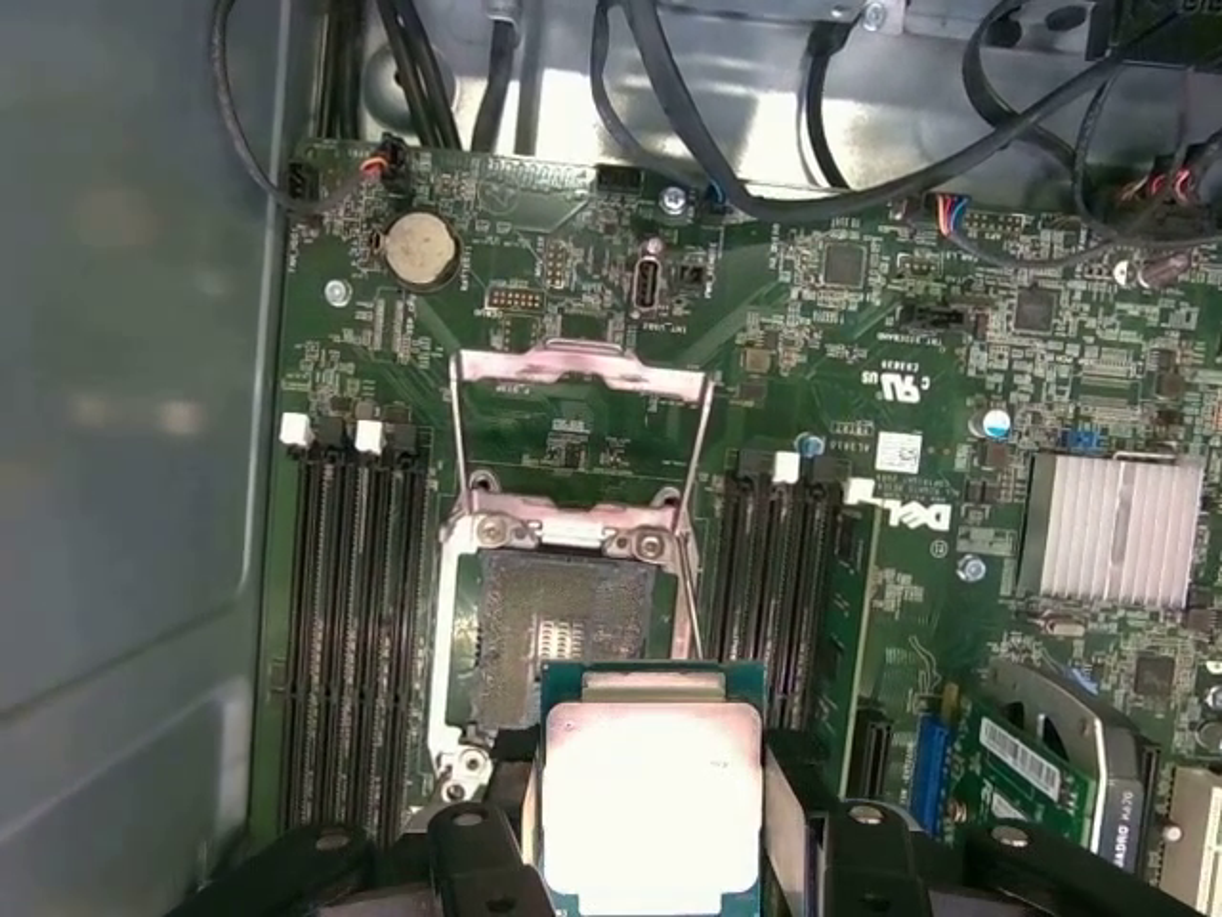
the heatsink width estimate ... 2 in.
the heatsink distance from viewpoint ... 9 in.
